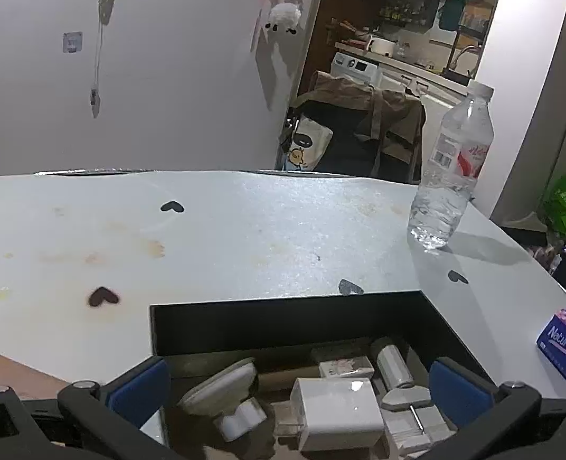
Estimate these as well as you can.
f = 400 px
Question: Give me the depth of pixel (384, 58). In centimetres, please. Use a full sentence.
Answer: Pixel (384, 58) appears at a camera distance of 240.5 cm.

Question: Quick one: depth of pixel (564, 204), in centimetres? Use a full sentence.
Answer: From the lens, pixel (564, 204) is about 151.9 cm away.

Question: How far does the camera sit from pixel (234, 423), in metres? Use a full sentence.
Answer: Pixel (234, 423) has a depth from the camera of 0.199 m.

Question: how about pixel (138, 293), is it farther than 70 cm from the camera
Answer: No

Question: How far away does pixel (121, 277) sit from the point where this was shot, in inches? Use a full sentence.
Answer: The distance between the lens and pixel (121, 277) is 12.9 in.

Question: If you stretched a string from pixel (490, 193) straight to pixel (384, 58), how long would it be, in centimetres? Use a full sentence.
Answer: The distance of pixel (490, 193) from pixel (384, 58) is about 126.8 cm.

